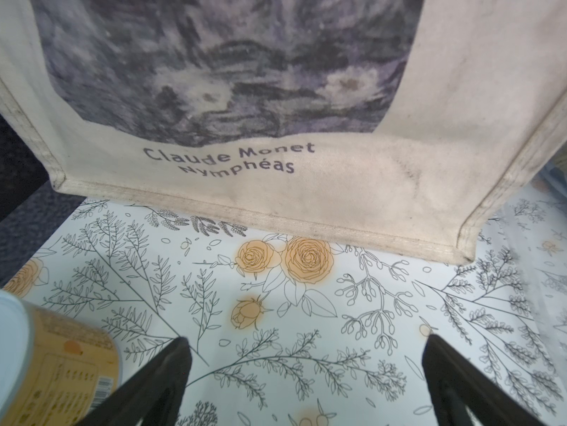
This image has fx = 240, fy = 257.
hand-cam up/down offset from the gripper's centerline to the cream canvas tote bag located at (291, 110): up by 7.7 cm
lateral move to align with the small can: left by 10.5 cm
the cream canvas tote bag horizontal offset from tool tip: left by 0.5 cm
depth of the small can: 9.3 cm
the cream canvas tote bag z-depth: 10.8 cm
